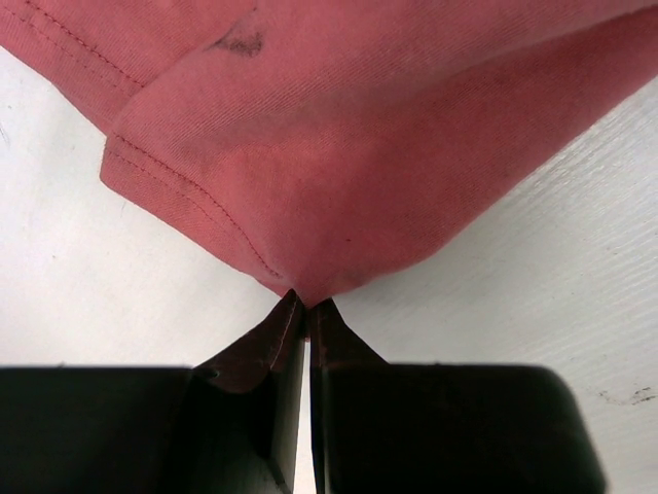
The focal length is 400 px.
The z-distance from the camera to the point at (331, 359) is 8.4 cm.
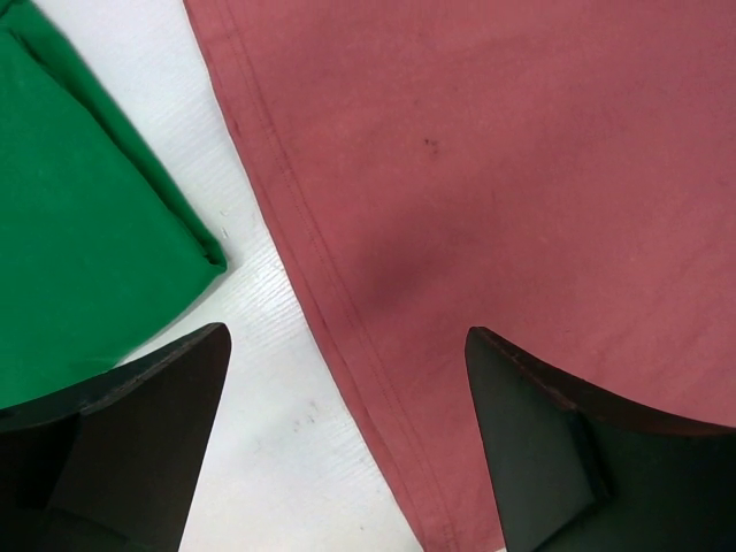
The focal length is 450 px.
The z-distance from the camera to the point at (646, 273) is 26.1 cm.
